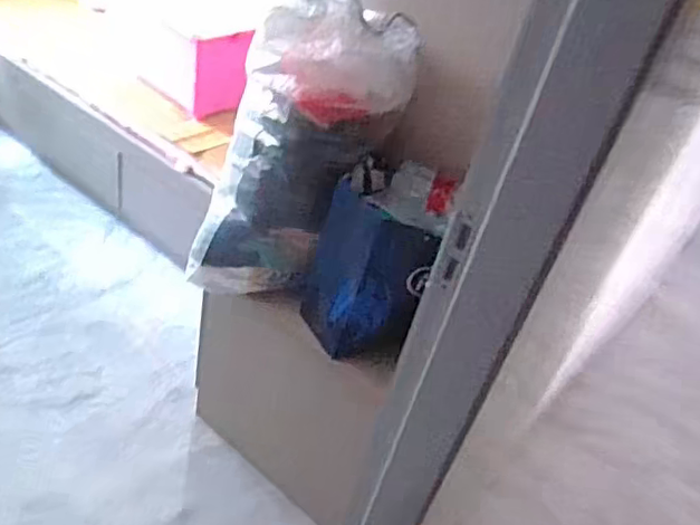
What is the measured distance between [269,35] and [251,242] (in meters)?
0.422

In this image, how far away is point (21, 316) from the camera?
1.912m

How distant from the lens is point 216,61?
2046 mm

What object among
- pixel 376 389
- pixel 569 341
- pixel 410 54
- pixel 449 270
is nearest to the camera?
pixel 449 270

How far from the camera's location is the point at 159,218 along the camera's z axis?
2364mm

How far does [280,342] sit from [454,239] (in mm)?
674

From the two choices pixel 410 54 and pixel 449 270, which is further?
pixel 410 54

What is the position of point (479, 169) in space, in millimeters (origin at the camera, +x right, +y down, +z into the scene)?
(171, -125, 928)

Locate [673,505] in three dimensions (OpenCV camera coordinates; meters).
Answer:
(0.912, 0.695, 1.983)

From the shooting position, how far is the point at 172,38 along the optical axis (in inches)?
103.77

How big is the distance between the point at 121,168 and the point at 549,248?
1757 millimetres

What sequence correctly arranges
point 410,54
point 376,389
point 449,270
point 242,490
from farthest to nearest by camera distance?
1. point 242,490
2. point 376,389
3. point 410,54
4. point 449,270

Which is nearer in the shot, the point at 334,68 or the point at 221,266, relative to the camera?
the point at 334,68

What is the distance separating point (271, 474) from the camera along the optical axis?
5.448 feet

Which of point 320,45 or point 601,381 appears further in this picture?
point 601,381

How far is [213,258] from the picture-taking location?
1452 mm

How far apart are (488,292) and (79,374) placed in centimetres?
131.4

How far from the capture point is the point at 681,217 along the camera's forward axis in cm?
226.7

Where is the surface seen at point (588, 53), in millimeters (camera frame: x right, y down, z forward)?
(259, -230, 778)

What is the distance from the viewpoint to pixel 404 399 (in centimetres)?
114.8

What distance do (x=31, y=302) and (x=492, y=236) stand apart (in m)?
1.556

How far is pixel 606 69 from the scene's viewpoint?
2.538 feet

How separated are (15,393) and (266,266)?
86.9cm
